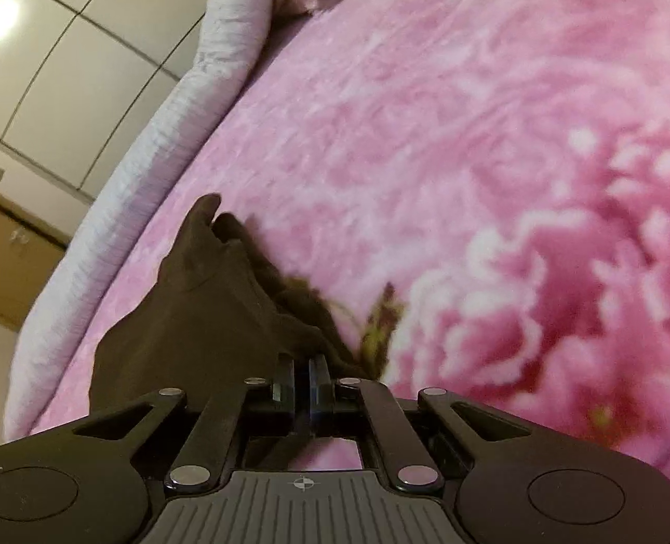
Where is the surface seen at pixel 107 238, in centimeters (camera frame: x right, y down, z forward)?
(-53.4, -8.0, 79.9)

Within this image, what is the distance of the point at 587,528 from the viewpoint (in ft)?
0.129

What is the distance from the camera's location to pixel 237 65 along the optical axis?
0.654 meters

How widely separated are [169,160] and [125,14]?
1.705 meters

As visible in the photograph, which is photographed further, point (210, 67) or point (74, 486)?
point (210, 67)

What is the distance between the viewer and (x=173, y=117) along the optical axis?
2.328 ft

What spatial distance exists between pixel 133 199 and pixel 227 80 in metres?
0.341

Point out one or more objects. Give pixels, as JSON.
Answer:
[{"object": "brown garment", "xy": [200, 326]}]

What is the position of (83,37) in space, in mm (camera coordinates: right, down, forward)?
(-1445, -1389, 1599)

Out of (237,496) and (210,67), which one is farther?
(210,67)

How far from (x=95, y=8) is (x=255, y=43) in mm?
1837

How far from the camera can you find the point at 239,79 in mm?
675

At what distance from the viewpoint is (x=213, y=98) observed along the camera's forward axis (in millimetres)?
689

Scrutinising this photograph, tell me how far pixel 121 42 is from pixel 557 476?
8.163ft

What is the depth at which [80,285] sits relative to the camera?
2.695ft

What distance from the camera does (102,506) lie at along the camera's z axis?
0.042 meters

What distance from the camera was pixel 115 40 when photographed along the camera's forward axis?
5.508ft
